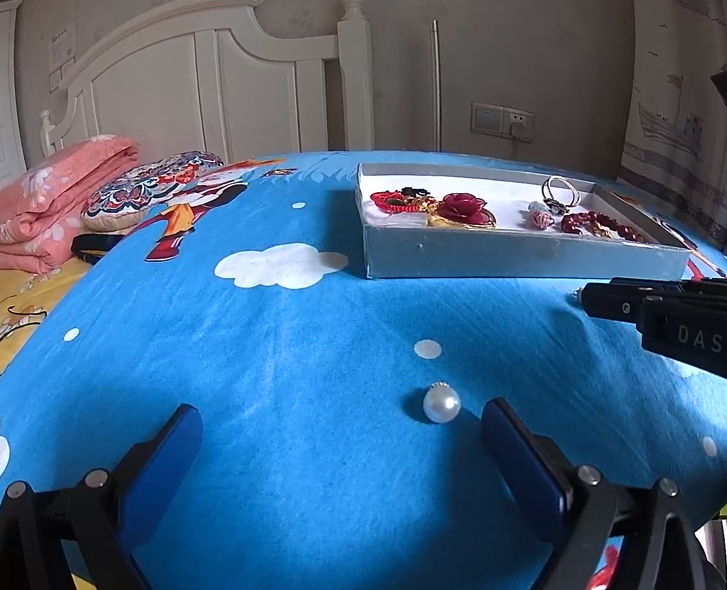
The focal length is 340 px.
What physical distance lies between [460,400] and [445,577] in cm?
6.9

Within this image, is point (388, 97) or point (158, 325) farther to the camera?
point (388, 97)

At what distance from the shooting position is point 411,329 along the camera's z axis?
0.528 ft

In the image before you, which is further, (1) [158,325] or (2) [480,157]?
(2) [480,157]

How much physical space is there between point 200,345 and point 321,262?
0.095 metres

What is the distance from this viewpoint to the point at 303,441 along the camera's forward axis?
11.0cm

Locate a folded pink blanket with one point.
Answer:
(49, 210)

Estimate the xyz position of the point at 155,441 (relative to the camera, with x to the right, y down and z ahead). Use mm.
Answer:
(-57, 40, 74)

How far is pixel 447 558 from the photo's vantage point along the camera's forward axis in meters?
0.074

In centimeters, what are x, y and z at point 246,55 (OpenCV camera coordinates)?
(-31.2, -68.1, 73.2)

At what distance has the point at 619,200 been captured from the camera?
0.287 meters

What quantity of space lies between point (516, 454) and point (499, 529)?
28 millimetres

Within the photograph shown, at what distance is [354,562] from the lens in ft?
0.244

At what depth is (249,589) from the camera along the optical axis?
6.4 cm

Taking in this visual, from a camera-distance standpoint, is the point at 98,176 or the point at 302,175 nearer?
the point at 302,175

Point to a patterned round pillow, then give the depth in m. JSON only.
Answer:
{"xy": [150, 188], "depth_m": 0.559}

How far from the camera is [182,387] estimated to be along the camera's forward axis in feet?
0.422

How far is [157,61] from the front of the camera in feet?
2.443

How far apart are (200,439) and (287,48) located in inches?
37.50
